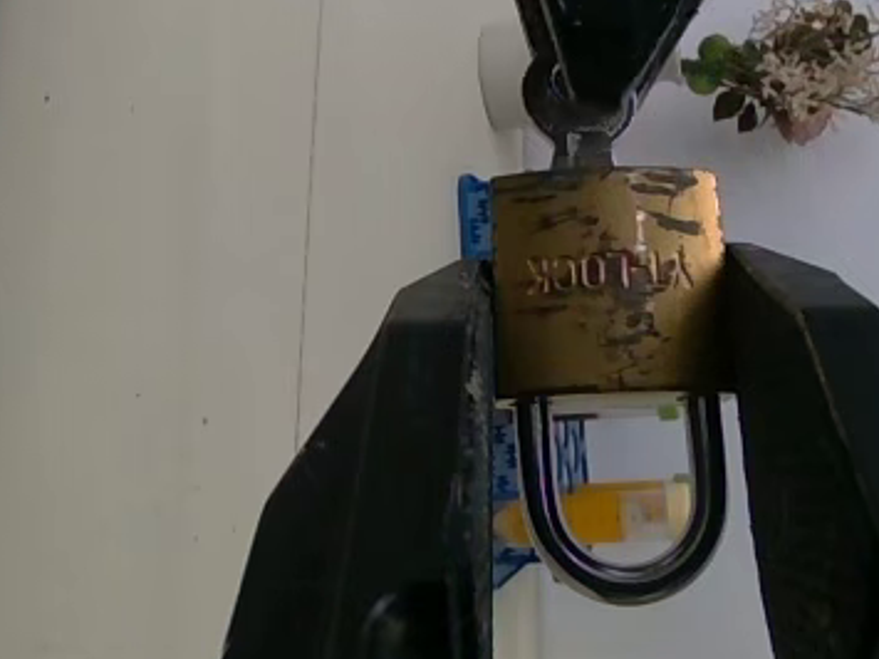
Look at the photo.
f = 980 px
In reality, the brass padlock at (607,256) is 1 in wide.
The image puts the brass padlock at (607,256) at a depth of 4 in.
